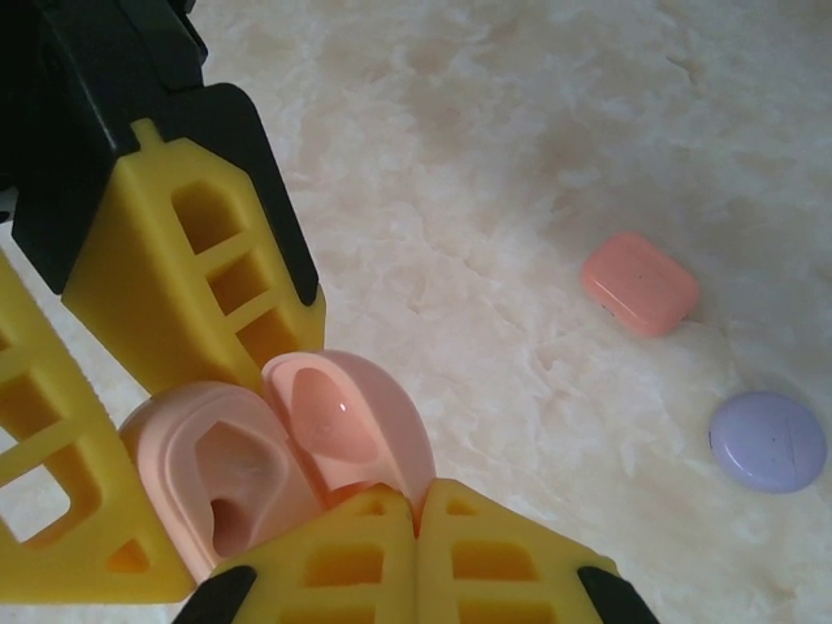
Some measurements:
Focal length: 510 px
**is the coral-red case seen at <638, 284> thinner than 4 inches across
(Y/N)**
Y

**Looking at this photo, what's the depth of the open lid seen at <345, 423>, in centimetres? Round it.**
8 centimetres

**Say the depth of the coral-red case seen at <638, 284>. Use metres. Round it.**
0.28 metres

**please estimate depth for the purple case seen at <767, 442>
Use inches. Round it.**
10 inches

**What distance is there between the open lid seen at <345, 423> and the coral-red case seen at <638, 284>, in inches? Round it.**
9 inches

